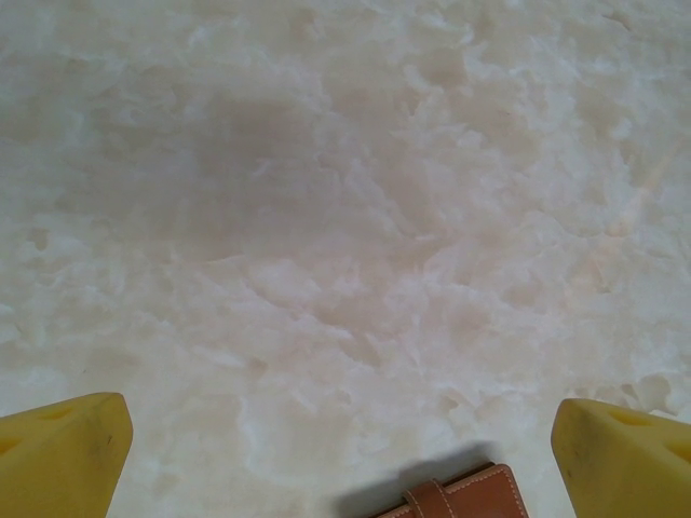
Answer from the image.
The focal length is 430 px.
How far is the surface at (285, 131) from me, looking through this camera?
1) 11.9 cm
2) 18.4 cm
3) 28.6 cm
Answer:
3
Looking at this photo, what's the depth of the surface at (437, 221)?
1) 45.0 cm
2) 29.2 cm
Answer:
2
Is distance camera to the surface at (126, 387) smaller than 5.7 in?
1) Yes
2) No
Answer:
2
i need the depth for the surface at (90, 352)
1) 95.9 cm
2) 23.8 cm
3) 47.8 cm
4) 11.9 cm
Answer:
2
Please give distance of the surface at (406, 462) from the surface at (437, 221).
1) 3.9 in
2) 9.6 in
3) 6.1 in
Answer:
3
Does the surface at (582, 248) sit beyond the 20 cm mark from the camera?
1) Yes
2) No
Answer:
1
